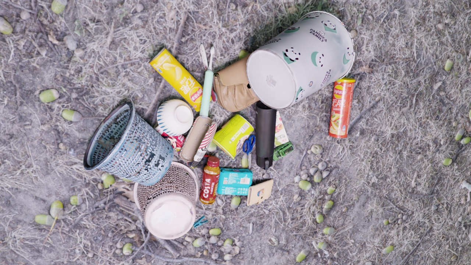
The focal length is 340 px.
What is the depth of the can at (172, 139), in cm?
110.0
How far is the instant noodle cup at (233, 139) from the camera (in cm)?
112.8
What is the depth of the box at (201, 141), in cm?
107.1
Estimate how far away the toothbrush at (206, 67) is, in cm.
106.3
